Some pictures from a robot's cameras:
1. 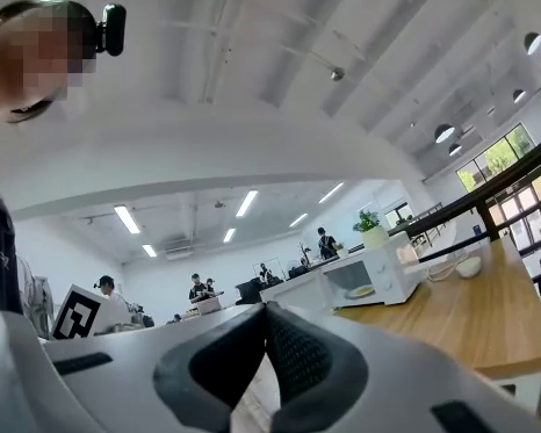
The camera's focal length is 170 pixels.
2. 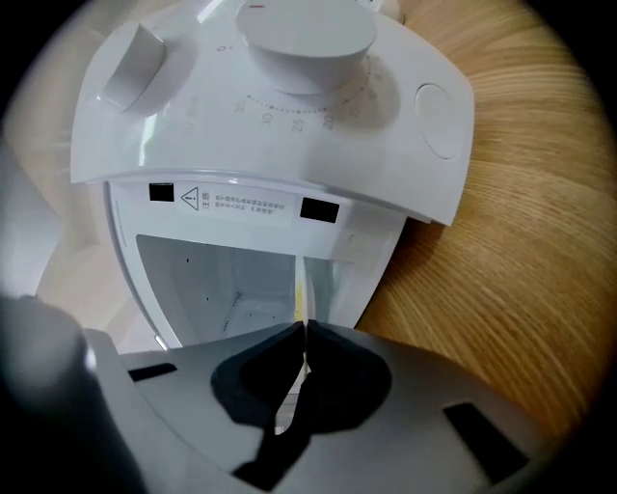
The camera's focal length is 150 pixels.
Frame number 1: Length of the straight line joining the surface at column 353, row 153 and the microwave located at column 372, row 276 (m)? 3.10m
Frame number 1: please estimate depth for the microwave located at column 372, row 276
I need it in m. 0.67m
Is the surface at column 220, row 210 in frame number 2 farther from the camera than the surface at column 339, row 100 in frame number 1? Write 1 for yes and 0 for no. 0
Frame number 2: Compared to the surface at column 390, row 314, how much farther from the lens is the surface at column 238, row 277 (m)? 0.25m
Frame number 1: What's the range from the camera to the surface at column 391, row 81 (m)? 2.61m
